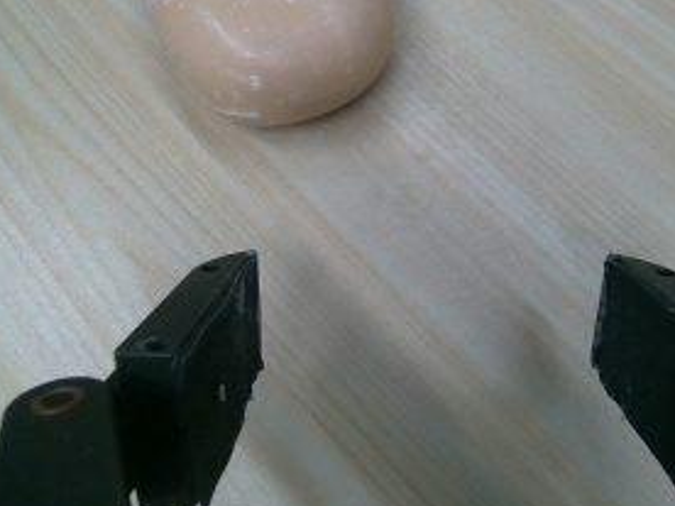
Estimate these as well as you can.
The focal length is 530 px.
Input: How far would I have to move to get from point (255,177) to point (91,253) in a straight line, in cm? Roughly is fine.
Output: 4cm
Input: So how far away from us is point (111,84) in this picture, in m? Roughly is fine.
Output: 0.14m
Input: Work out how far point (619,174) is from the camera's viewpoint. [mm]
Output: 127mm
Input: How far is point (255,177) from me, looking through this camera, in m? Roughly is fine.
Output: 0.13m
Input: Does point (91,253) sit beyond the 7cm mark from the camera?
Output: yes
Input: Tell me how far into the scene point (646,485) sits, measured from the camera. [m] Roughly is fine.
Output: 0.11m
